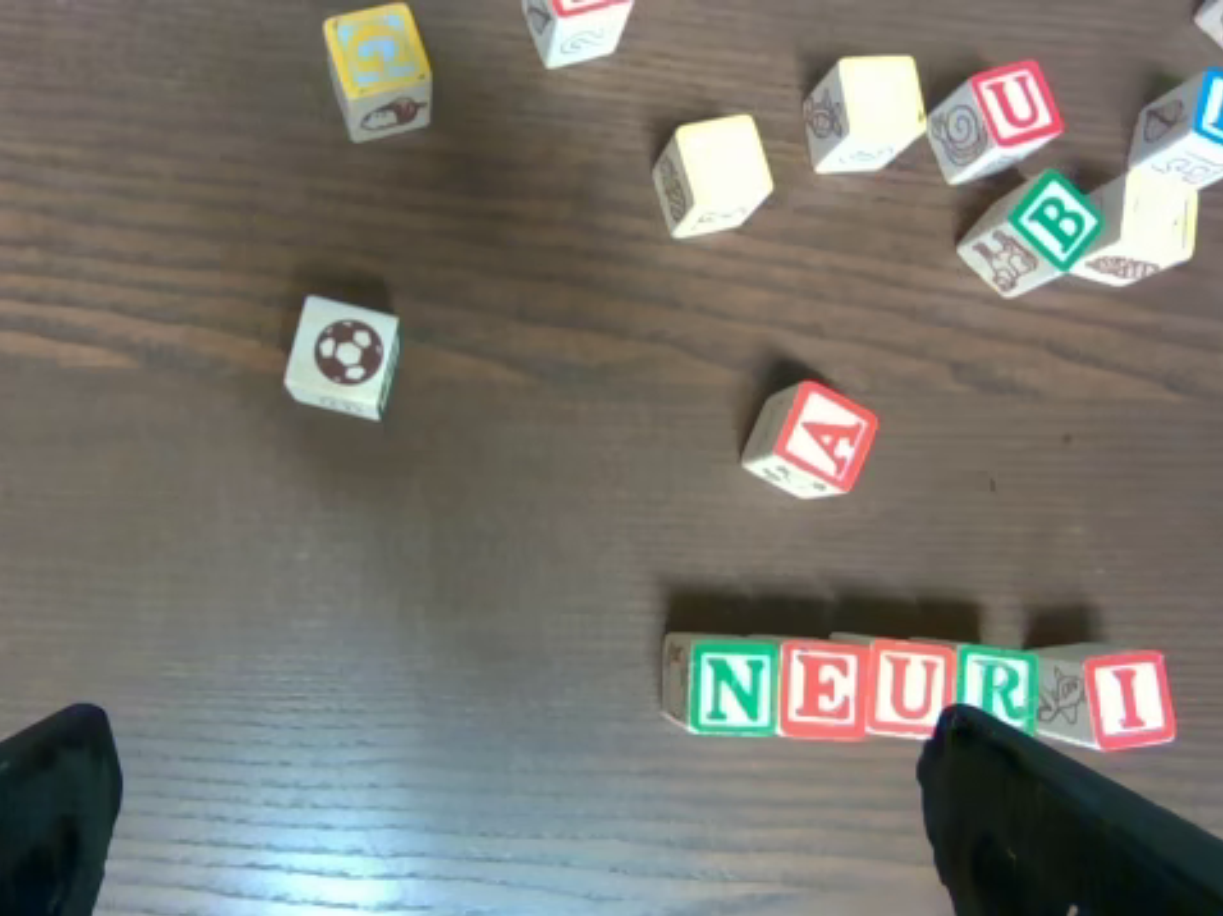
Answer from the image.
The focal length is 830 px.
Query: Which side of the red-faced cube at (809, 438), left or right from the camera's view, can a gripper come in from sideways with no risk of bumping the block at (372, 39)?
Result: right
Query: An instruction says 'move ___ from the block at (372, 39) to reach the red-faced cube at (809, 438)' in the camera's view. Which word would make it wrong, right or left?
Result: left
